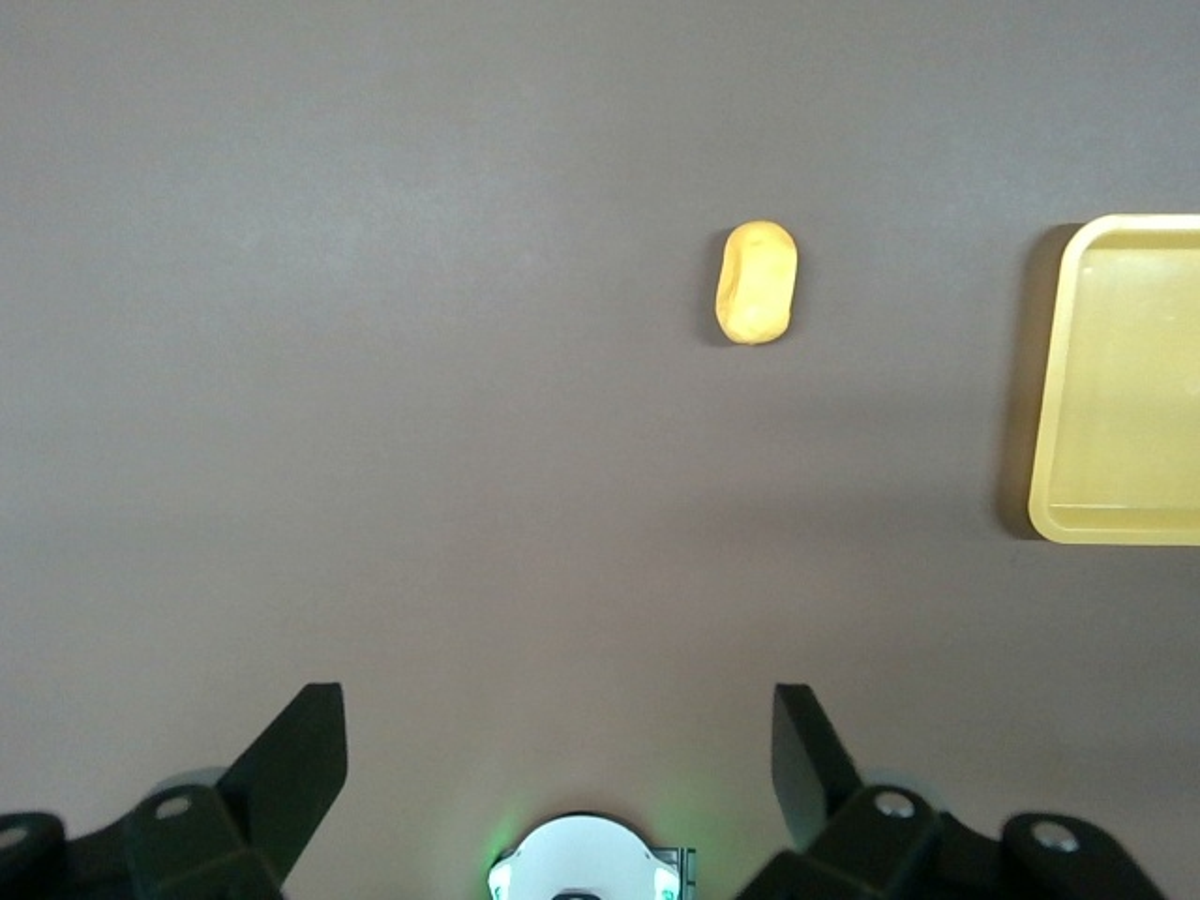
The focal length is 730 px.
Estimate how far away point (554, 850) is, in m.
0.690
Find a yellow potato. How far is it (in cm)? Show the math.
Position in the image: (756, 285)
Edge pixels: (747, 344), (765, 222)
Span in the image = sqrt((765 - 747)**2 + (344 - 222)**2) = 123 px
Actual span ~ 9.3 cm
Distance = focal length * actual span / span in the image = 730 * 9.3 / 123 = 55.2 cm
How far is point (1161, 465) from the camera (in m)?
0.602
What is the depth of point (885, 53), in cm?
54.7
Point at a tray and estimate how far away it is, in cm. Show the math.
Position in the image: (1118, 430)
Edge pixels: (1114, 216), (1114, 542)
Span in the image = 542 - 216 = 326 px
Actual span ~ 26.0 cm
Distance = focal length * actual span / span in the image = 730 * 26.0 / 326 = 58.2 cm
